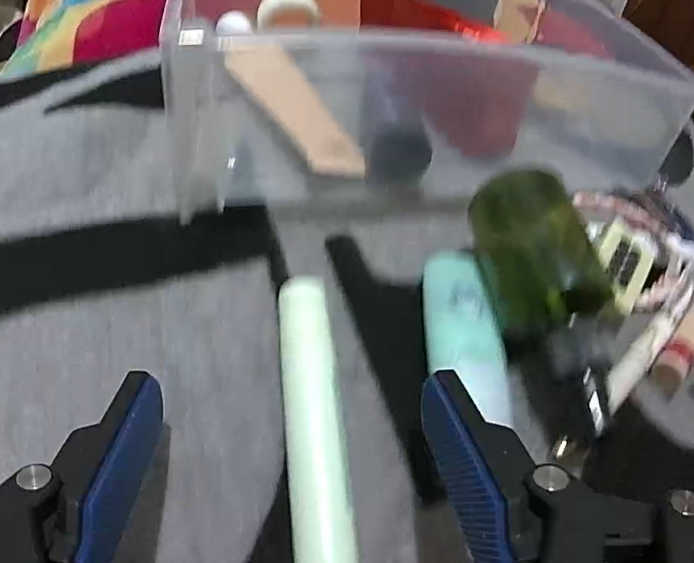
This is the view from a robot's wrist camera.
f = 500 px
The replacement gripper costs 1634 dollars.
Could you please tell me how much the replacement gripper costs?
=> The replacement gripper costs 1634 dollars.
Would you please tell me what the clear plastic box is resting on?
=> The clear plastic box is on a grey and black patterned cloth.
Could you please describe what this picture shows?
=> A gripper with blue-padded fingers is over a grey and black cloth holding a pale green stick-like object, a teal and white item, a dark green see-through container and other small things, with a clear plastic box behind them.
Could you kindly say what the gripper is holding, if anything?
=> The gripper doesn't appear to be holding anything, as its fingers are open.
What depth would a depth sensor at the camera report for the pale green tube at column 317, row 458? Measure in centimeters. Return JSON.
=> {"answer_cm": 12.3}
